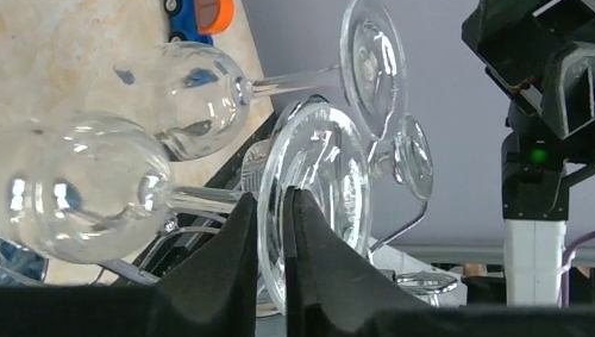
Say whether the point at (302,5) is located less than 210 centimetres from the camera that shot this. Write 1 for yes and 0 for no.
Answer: 1
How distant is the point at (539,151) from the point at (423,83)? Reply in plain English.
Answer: Around 40.0 centimetres, point to point.
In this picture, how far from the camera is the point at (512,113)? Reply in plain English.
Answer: Somewhere near 46.7 centimetres.
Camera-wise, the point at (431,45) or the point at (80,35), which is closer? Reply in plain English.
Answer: That's the point at (80,35).
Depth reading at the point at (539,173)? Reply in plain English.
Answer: Its depth is about 46.9 centimetres.
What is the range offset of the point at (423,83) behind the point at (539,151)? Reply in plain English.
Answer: The point at (423,83) is 38.0 centimetres farther back.
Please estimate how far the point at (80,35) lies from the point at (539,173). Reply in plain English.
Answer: That's roughly 46.2 centimetres.
